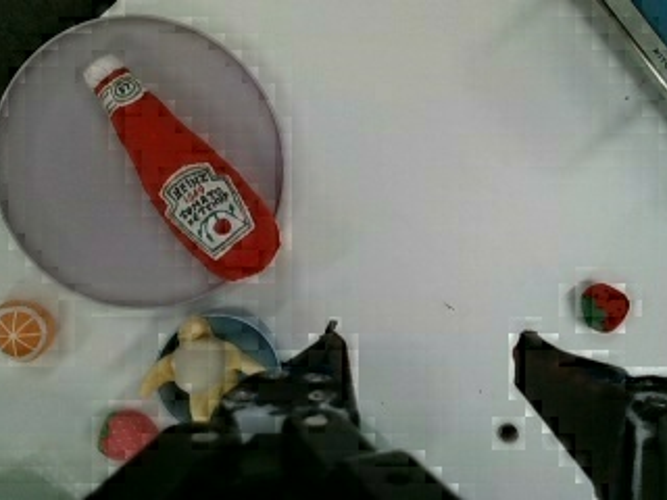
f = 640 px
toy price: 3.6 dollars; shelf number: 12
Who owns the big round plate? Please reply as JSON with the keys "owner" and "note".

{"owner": null, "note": "The photo can't show who owns the plate."}

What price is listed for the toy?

3.6 dollars

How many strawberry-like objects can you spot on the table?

There are two strawberry-like objects.

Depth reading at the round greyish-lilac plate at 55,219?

52.8 cm.

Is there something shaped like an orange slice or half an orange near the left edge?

Yes, there is.

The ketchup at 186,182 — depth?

46.5 cm.

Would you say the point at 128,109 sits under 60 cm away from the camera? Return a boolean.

True

